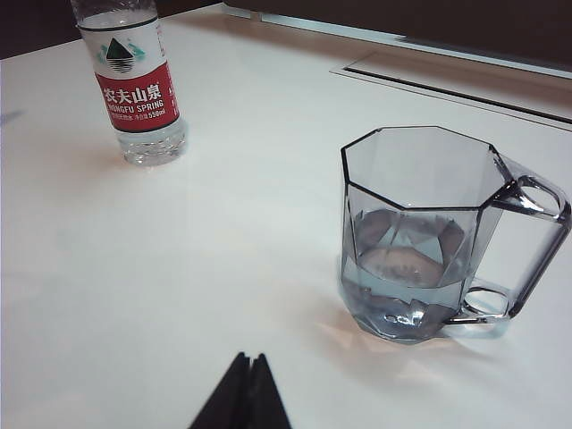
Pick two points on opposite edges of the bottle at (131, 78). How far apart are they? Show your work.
Actual span ≈ 6.2 cm
Opposite edges: (99, 86), (169, 69)
Apparent span = √((169 − 99)² + (86 − 69)²) = 72 px
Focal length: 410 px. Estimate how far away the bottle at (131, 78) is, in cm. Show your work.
Depth = focal length × actual span ÷ apparent span = 410 × 6.2 ÷ 72 = 35.3 cm
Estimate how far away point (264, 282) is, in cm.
28.1
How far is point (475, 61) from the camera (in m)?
0.600
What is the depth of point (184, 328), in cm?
25.3
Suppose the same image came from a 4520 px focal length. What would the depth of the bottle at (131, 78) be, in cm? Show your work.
Depth = focal length × actual span ÷ apparent span = 4520 × 6.2 ÷ 72 = 389.2 cm
